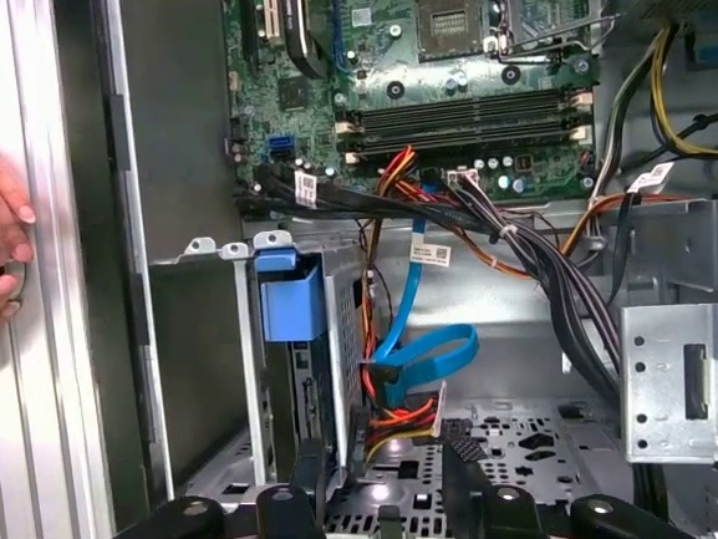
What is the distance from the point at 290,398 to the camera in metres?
0.222

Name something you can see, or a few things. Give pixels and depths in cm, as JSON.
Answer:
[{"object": "disk", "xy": [291, 298], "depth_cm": 21.2}]

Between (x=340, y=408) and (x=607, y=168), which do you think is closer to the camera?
(x=340, y=408)

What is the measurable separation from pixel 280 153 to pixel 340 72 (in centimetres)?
6.8

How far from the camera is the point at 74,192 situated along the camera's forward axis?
8.17 inches

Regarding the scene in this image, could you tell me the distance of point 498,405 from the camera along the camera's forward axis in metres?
0.354

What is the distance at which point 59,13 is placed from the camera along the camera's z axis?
0.662 feet

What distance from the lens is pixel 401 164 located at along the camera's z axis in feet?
0.891

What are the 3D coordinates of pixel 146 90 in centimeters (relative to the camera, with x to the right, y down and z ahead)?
(-10.6, -9.0, 24.4)

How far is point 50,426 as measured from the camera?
43.1cm

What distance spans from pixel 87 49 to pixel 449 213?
0.189m

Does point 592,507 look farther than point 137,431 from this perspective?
No

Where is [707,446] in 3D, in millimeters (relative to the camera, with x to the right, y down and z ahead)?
(130, 66, 183)

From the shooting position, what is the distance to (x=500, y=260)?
33.9cm

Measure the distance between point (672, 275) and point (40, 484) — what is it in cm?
51.8

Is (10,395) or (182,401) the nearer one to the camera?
(182,401)

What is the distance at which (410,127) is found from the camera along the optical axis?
32.6 centimetres

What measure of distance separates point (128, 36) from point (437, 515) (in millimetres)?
267
